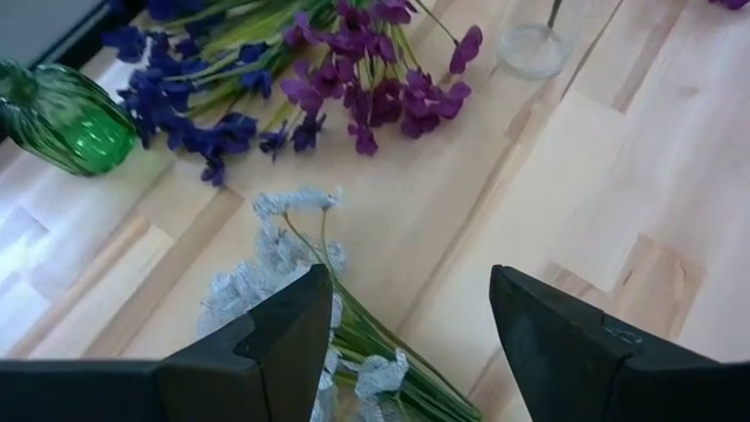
Prompt: To move the green vase closer to the middle of the picture, which way would it have to go, right or left?
Response: right

Prompt: If a tape measure were stretched from the blossom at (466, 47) to the green vase, which way would it unroll in the image, left or right?
Response: left

